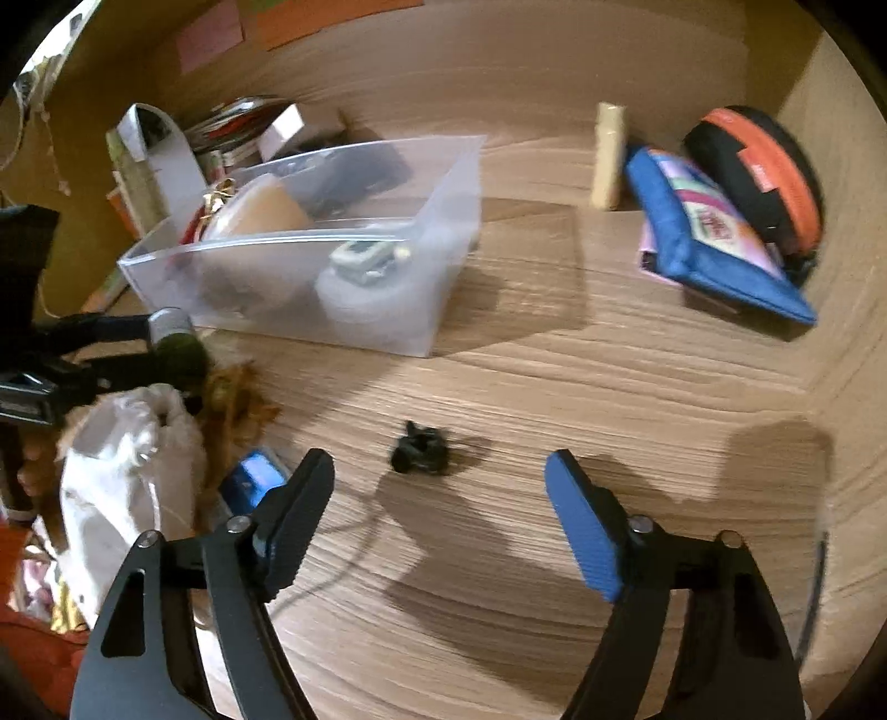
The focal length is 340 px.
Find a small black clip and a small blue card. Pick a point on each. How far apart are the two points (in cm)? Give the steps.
Small black clip: at (419, 449), depth ≈ 12.6 cm
Small blue card: at (253, 479), depth ≈ 12.9 cm
Difference across the image ≈ 7.6 cm
Depth difference = 12.9 - 12.6 = 0.3 cm
Straight-line distance = √(difference across the image² + depth difference²) = √(7.6² + 0.3²) = 7.6 cm
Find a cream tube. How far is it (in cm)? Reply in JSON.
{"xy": [608, 155], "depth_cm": 21.9}
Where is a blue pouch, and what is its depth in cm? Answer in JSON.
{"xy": [715, 233], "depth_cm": 13.1}
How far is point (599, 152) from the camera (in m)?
0.226
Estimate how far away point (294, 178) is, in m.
0.263
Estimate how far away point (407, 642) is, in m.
0.090
